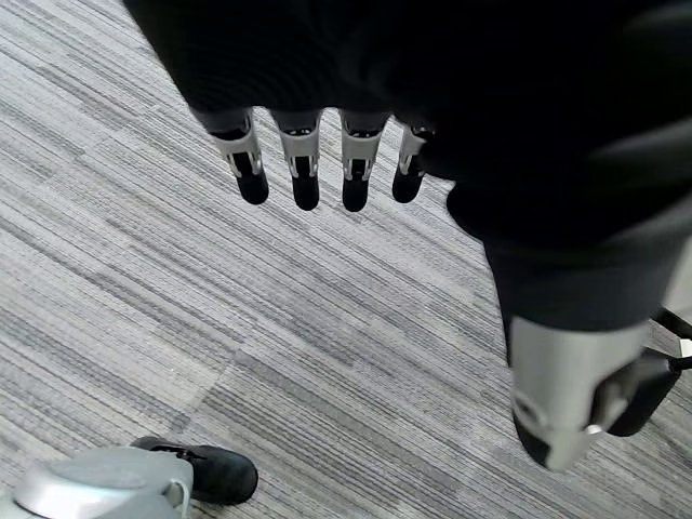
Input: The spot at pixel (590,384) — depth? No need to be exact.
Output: Approx. 3 inches
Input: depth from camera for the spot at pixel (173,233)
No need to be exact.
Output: Approx. 24 inches
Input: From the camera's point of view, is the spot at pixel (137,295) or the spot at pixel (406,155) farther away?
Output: The spot at pixel (137,295)
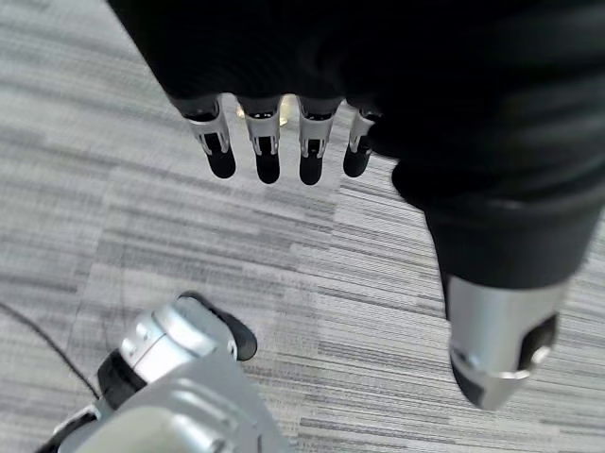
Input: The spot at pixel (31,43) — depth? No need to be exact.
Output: Approx. 22 inches
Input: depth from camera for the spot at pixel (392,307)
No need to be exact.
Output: Approx. 25 inches
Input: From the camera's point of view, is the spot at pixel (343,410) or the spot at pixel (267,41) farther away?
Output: The spot at pixel (343,410)
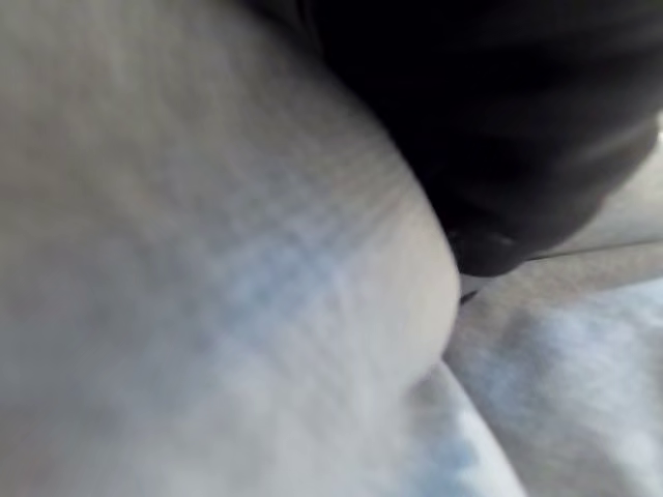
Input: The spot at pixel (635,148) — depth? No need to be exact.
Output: Approx. 3 inches
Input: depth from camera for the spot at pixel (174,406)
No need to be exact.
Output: Approx. 2 inches
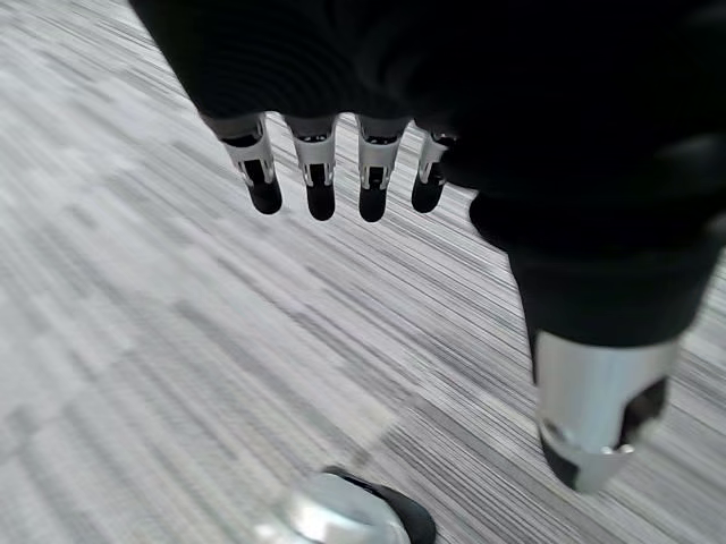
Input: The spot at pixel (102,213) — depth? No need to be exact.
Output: Approx. 33 inches
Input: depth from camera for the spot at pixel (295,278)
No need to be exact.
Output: Approx. 28 inches
